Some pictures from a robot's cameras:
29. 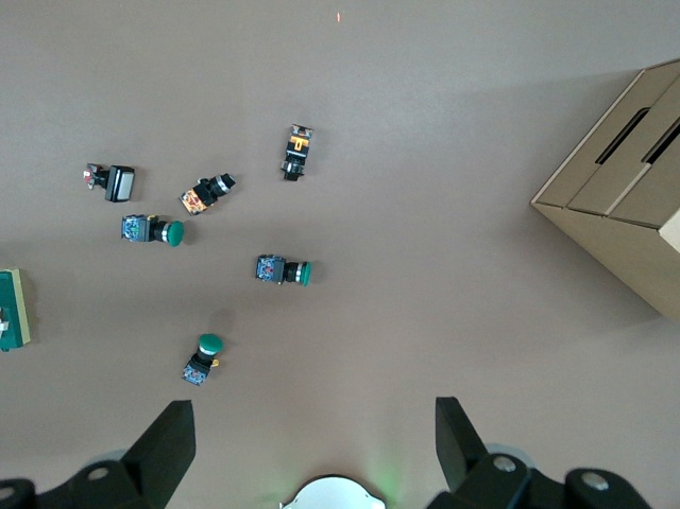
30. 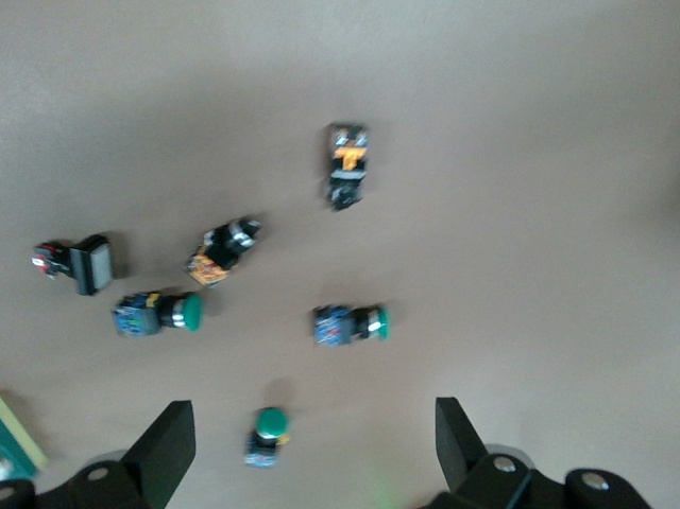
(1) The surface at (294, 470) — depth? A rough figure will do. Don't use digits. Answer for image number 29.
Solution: seventy-two centimetres
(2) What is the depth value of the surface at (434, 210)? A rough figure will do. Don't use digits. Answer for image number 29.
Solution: sixty-two centimetres
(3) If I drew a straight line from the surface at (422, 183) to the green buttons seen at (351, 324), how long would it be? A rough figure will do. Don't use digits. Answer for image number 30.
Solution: sixteen centimetres
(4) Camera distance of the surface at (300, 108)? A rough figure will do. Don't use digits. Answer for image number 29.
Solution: fifty-eight centimetres
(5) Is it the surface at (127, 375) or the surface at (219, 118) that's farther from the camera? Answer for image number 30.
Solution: the surface at (127, 375)
